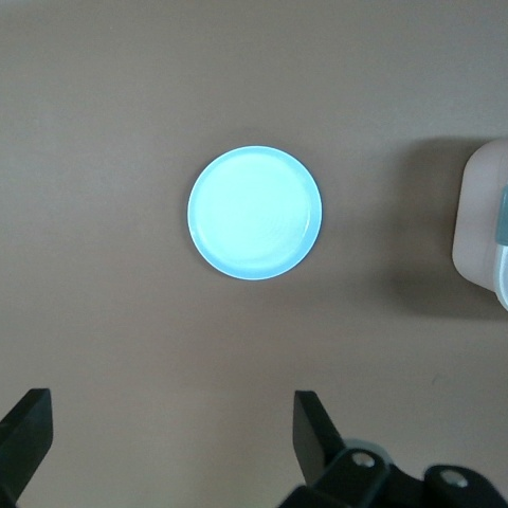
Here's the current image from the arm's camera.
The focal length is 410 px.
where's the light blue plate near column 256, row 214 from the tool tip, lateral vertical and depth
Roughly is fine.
right by 0.09 m, up by 0.09 m and forward by 0.43 m
